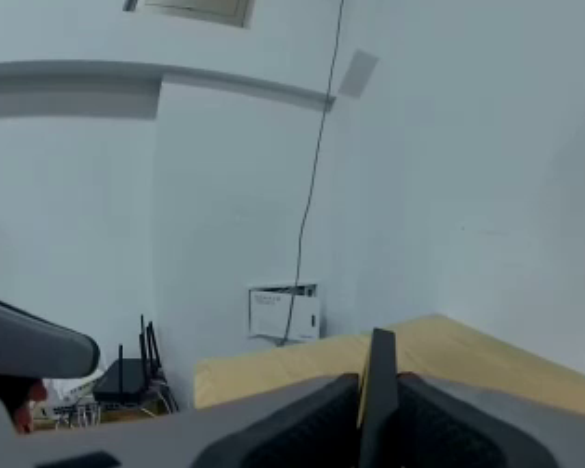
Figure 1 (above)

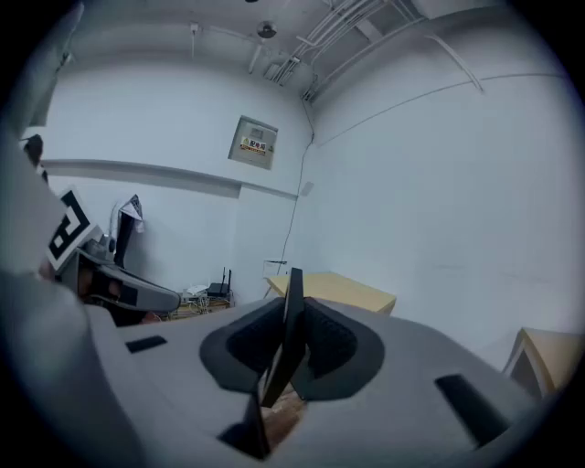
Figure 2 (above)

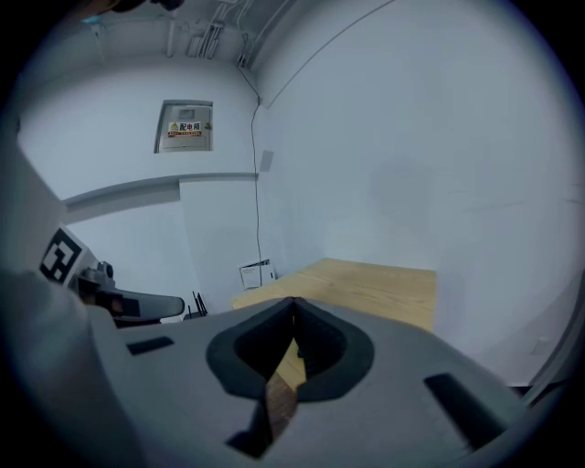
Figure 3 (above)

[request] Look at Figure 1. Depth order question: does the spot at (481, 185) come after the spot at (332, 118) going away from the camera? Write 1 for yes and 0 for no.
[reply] 0
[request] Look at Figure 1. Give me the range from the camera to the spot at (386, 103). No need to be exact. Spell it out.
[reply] eighty-nine centimetres
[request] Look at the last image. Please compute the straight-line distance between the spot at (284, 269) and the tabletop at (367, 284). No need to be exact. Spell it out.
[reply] eighty-eight centimetres
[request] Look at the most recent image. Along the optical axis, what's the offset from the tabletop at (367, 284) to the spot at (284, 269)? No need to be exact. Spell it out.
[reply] seventy-nine centimetres
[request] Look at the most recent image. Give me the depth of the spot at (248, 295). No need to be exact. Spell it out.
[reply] fifty-three centimetres
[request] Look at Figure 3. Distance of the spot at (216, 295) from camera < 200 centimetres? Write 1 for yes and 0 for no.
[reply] 1
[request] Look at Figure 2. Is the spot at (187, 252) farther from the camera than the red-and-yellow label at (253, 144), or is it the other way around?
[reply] the red-and-yellow label at (253, 144)
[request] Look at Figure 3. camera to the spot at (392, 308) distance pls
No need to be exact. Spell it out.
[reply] thirty centimetres
